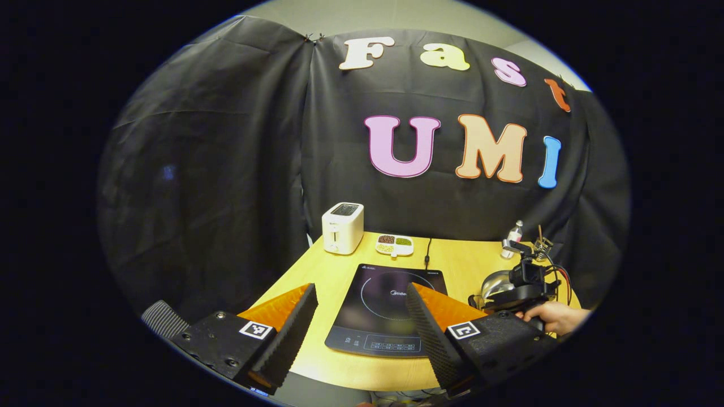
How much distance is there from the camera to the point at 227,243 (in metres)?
0.518

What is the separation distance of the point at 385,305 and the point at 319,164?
2.397ft

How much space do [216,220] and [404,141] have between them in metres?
0.796

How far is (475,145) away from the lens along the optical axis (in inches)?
23.81

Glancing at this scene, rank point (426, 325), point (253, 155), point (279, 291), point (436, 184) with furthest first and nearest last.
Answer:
1. point (436, 184)
2. point (253, 155)
3. point (279, 291)
4. point (426, 325)

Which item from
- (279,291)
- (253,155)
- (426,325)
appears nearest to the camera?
(426,325)

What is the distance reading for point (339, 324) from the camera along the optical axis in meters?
0.330

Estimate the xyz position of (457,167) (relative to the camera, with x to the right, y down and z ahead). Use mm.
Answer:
(396, -185, 662)

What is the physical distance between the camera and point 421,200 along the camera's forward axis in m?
0.755

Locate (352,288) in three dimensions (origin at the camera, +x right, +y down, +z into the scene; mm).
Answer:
(-27, 257, 454)

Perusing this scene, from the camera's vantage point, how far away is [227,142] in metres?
0.442

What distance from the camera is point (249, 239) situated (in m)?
0.626

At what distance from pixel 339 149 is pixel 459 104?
1.943 ft

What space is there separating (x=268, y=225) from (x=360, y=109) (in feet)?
2.359

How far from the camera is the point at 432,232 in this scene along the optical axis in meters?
0.785

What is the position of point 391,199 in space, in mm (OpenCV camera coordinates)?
(129, -36, 792)

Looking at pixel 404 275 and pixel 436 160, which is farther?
pixel 436 160

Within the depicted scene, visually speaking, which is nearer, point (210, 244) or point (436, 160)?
point (210, 244)

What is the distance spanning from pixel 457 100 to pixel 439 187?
457mm

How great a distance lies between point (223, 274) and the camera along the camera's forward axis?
492 mm

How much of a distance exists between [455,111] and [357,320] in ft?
2.918

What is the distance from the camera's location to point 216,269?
1.523 ft
